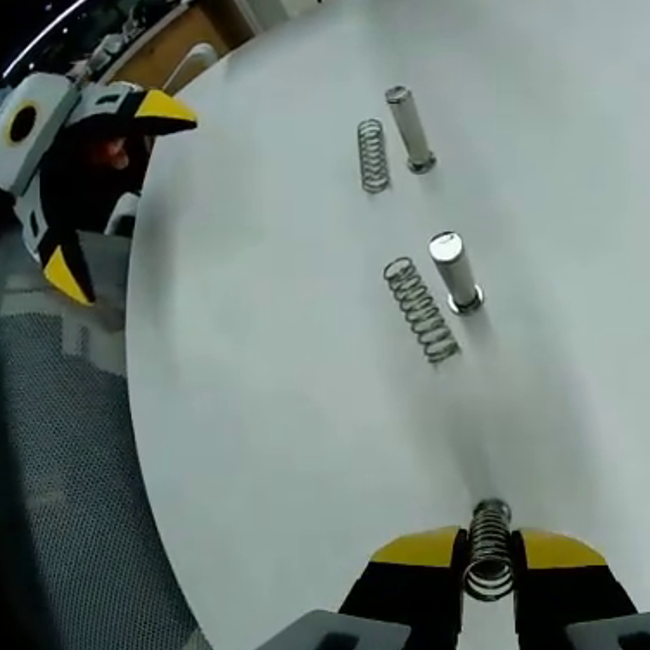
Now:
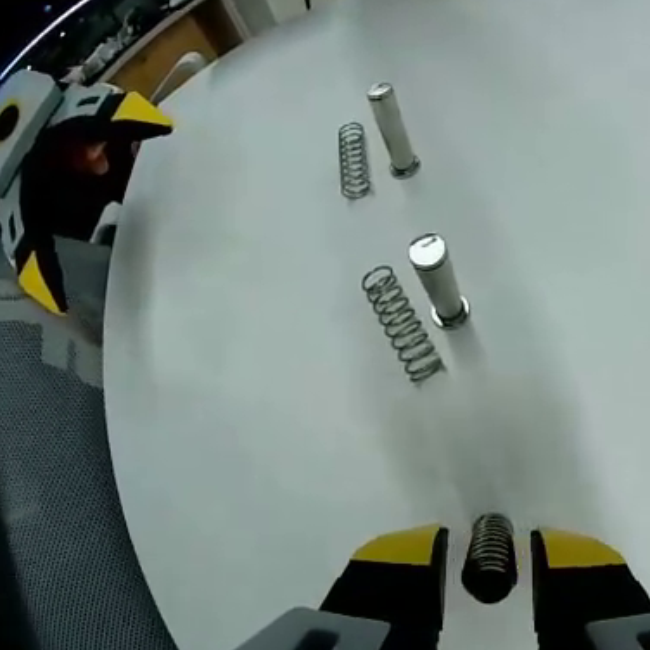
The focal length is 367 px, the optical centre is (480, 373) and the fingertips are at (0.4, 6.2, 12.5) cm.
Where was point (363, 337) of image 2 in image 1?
[384, 323]
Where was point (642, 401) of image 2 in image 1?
[643, 393]
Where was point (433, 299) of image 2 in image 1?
[450, 288]
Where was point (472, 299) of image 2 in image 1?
[486, 288]
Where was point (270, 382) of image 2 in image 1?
[294, 366]
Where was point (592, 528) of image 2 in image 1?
[593, 519]
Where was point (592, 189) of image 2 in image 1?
[598, 184]
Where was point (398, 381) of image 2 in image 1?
[417, 362]
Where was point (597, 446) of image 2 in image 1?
[600, 436]
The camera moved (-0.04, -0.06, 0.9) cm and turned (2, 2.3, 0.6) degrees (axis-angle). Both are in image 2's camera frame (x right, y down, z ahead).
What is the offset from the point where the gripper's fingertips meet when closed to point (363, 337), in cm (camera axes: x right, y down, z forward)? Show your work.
Match in image 1: (384, 323)
Lens distortion: small
Corrected for the turn = (384, 323) rotated by (-2, -2.3, -0.6) degrees = (368, 337)
Parallax in x = 368 - 363 = 5 px, too small to triangulate
Depth by eye: about 15.7 cm
Right of the camera: about -5.2 cm
Down from the camera: about -1.6 cm
From the fingertips = (right, down, depth) - fingertips = (-5.2, -1.6, 15.7) - (0.4, 6.2, 12.5) = (-5.6, -7.8, 3.2) cm
If I closed now, would that point be between the fingertips? no
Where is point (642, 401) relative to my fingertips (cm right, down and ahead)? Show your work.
Match in image 1: (643, 393)
Lens distortion: too large to triangulate
Depth by eye: about 14.8 cm
Right of the camera: about 7.0 cm
Down from the camera: about 1.3 cm
From the fingertips = (right, down, depth) - fingertips = (7.0, 1.3, 14.8) - (0.4, 6.2, 12.5) = (6.6, -4.9, 2.3) cm
If I closed now, would that point be between the fingertips? no
